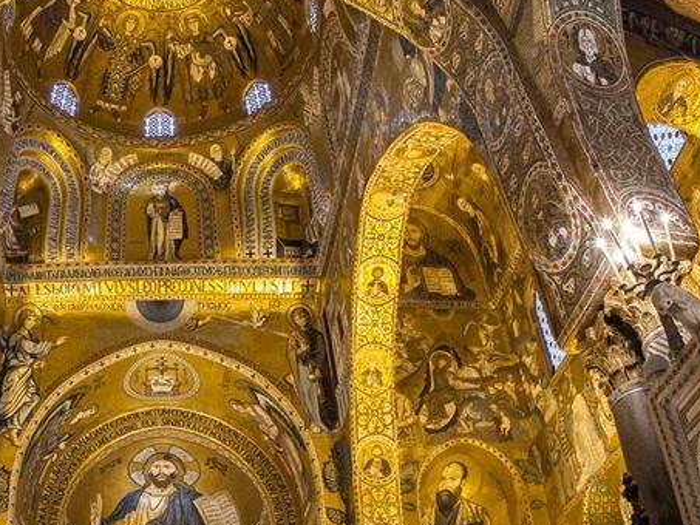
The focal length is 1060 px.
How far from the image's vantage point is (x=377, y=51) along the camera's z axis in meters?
15.8

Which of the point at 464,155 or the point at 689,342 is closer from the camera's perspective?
the point at 689,342

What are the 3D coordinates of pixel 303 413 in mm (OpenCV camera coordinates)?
(-825, 2645, 18547)

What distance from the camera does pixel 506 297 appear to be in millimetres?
18717

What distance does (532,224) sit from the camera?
34.8ft

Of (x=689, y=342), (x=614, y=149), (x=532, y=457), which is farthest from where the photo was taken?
(x=532, y=457)

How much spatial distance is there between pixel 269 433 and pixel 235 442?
80 cm

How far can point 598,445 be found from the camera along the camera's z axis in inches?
618

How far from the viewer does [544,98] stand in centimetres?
1074

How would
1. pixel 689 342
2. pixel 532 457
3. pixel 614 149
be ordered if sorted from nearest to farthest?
pixel 689 342
pixel 614 149
pixel 532 457

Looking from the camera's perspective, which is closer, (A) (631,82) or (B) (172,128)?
(A) (631,82)

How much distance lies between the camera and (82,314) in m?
19.0

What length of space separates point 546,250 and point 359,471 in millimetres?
7653

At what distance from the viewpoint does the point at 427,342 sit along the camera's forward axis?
1910 cm

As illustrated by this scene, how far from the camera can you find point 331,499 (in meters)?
17.4

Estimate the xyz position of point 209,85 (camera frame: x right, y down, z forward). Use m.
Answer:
(-2.68, -3.28, 20.16)

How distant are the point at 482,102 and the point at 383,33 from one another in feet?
13.3

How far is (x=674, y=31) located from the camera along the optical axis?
13.3 metres

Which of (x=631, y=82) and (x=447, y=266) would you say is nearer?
(x=631, y=82)

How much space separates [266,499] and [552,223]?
10.7 meters

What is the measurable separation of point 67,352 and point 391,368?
5.92 m

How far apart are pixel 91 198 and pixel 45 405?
4.12 meters

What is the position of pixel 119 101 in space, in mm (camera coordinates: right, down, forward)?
(-4345, -3026, 19949)
